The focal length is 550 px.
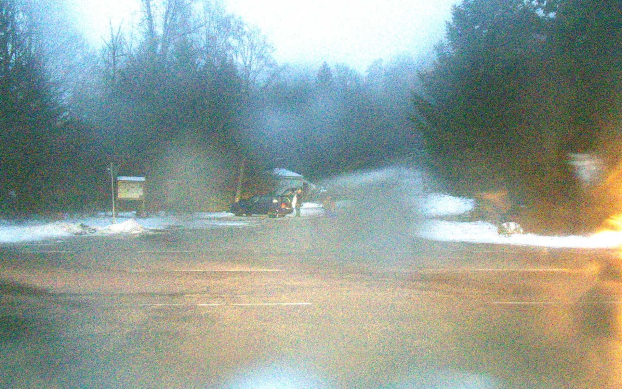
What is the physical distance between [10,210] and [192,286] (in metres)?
18.9

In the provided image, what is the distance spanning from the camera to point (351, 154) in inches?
2711

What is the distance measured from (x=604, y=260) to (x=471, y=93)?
23782mm

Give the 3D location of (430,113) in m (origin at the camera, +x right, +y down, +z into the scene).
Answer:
(8.18, -5.26, 37.60)

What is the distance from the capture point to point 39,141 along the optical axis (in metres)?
25.4

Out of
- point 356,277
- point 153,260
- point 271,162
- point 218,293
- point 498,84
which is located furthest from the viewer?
point 271,162

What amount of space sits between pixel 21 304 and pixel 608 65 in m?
33.1

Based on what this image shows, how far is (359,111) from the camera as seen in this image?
2691 inches

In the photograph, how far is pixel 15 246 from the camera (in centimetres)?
1591

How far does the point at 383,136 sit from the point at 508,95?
30.2 m

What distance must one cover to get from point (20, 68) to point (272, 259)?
14.9m

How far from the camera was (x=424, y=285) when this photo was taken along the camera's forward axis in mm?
9248

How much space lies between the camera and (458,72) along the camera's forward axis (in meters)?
40.9

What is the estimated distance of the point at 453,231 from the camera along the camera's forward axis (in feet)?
85.1

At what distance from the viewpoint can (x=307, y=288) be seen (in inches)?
352

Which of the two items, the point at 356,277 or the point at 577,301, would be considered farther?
the point at 356,277

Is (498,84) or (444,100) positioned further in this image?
(444,100)

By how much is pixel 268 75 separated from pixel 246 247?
26.8 m

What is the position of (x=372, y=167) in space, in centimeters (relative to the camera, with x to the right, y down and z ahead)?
(772, -326, 6928)

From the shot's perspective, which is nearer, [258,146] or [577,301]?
[577,301]

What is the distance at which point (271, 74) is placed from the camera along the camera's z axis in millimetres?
41757

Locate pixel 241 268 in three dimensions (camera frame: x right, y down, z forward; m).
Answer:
(-1.39, 1.41, 11.06)

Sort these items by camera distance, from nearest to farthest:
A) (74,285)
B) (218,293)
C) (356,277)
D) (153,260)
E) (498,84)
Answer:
(218,293)
(74,285)
(356,277)
(153,260)
(498,84)
